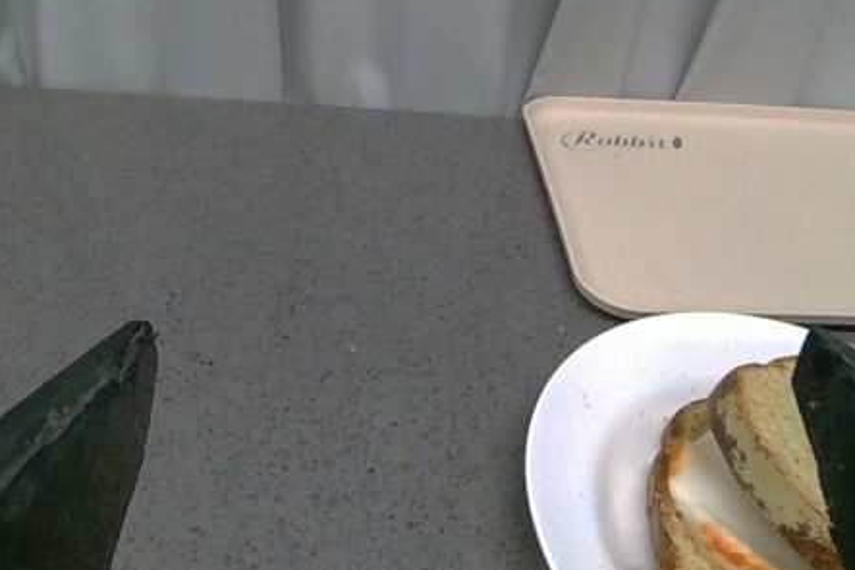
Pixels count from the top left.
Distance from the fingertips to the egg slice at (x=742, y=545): nine inches.
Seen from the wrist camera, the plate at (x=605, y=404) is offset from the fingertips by three inches right.
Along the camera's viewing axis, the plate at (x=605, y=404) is fourteen inches out.
